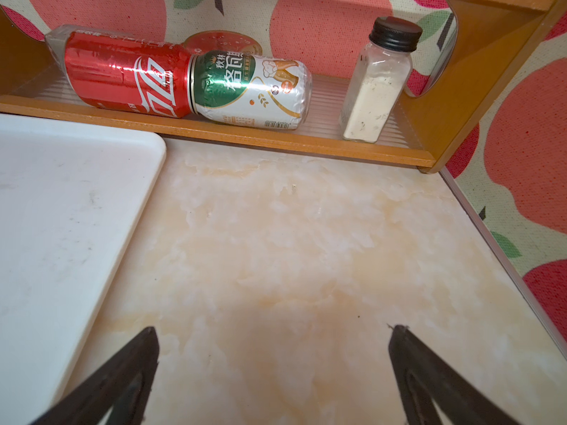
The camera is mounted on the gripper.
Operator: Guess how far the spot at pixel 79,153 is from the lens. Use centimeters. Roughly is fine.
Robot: 22 centimeters
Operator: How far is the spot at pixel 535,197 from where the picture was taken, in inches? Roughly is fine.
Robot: 11 inches
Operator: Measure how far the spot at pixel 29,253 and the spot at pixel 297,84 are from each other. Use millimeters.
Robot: 251 millimeters
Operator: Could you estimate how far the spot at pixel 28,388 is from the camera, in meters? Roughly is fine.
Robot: 0.12 meters
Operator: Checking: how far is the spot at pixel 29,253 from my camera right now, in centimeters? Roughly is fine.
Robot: 16 centimeters
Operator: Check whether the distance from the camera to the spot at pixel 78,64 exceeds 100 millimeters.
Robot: yes
